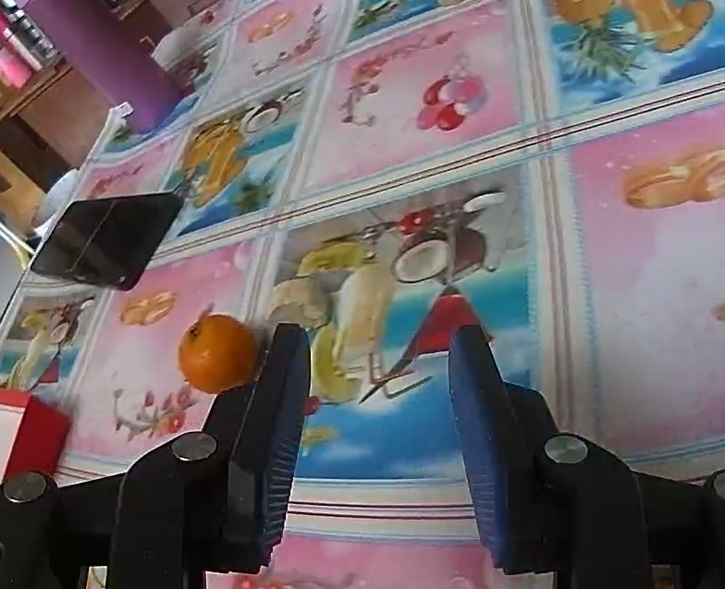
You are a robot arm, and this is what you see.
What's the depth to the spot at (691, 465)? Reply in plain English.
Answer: The estimated depth of the spot at (691, 465) from the camera is 13.5 cm.
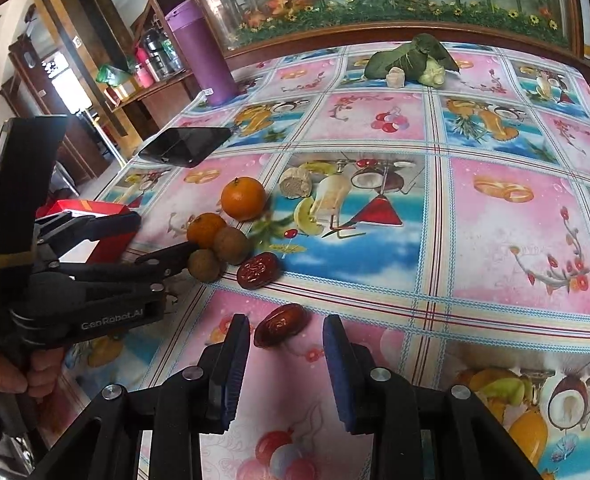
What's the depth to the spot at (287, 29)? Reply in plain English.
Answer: The estimated depth of the spot at (287, 29) from the camera is 101.6 cm.
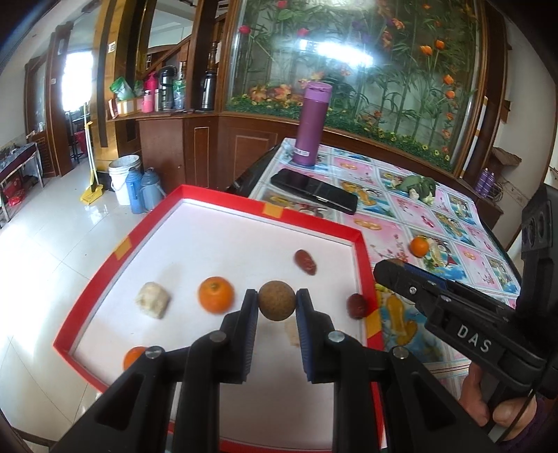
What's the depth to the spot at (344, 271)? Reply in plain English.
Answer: The estimated depth of the spot at (344, 271) from the camera is 25.0 cm.
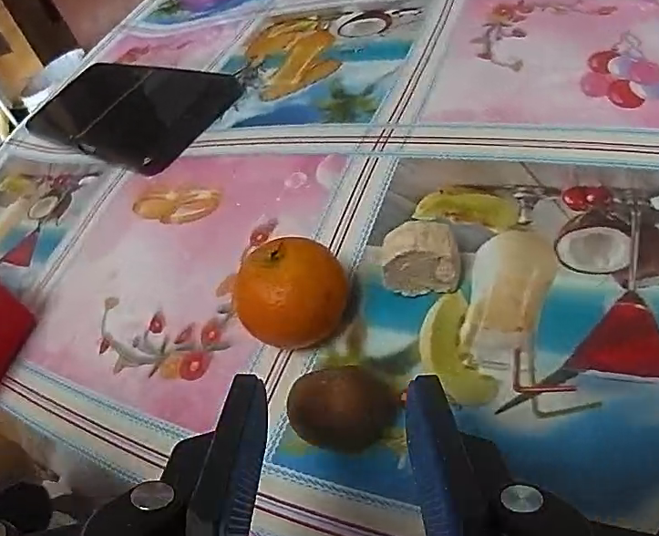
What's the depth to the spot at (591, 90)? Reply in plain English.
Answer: The estimated depth of the spot at (591, 90) from the camera is 21.0 cm.
